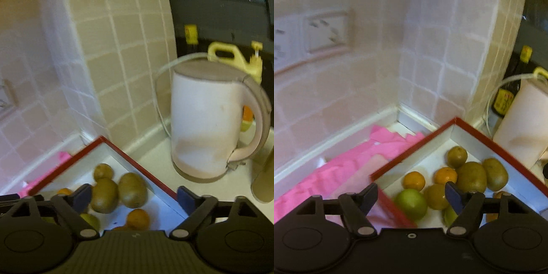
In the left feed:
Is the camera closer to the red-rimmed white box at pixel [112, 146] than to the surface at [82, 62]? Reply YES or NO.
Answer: NO
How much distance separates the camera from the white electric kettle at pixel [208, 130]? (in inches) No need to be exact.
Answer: around 10in
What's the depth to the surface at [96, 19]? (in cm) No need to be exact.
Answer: around 22cm
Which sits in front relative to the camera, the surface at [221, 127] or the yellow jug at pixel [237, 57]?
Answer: the surface at [221, 127]
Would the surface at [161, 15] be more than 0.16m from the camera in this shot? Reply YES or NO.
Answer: YES
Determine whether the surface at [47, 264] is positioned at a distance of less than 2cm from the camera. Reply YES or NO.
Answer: NO
